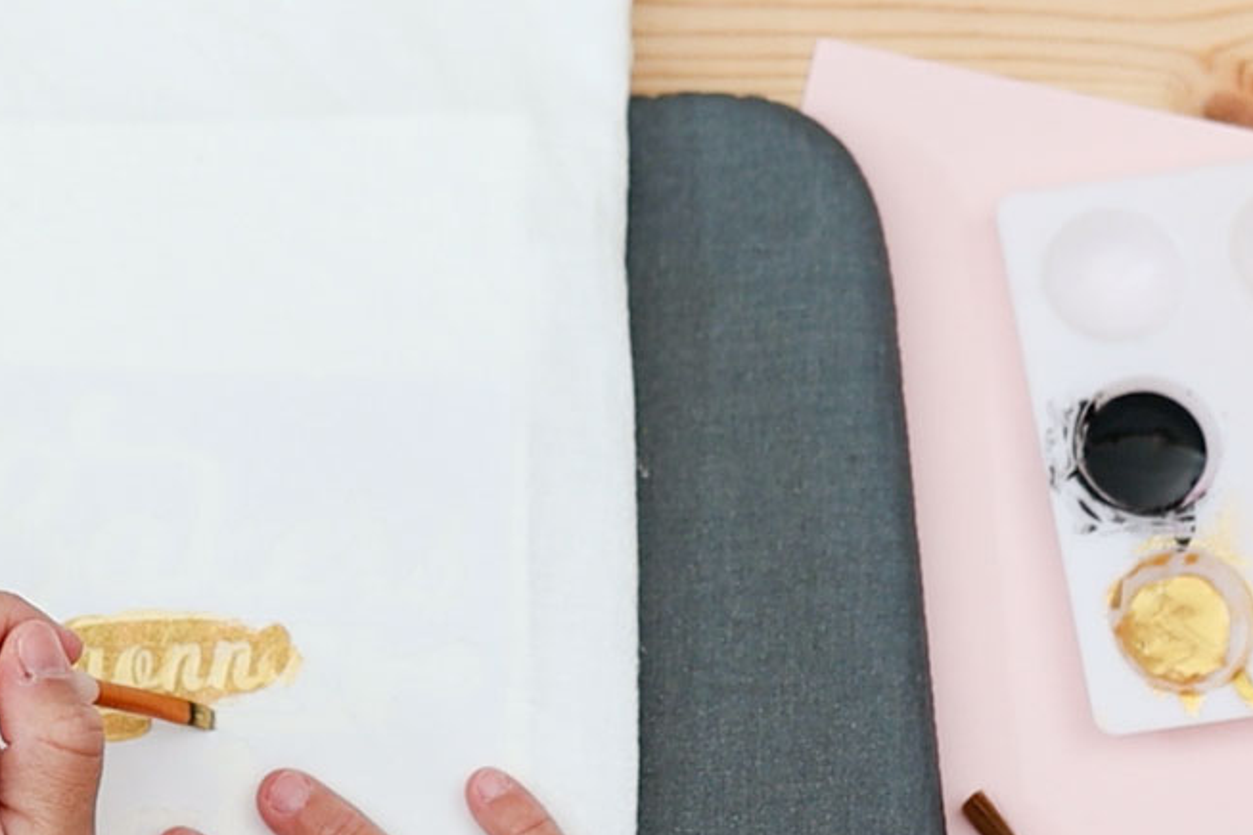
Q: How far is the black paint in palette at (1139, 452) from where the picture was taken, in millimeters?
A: 919 mm.
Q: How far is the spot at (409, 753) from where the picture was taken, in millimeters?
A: 855 mm.
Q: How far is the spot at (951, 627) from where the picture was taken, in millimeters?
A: 917 mm.
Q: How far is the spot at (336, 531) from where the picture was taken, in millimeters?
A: 868 mm.
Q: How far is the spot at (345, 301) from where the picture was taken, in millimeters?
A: 882 mm.
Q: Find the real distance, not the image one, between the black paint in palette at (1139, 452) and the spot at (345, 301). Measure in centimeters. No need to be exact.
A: 25 cm.
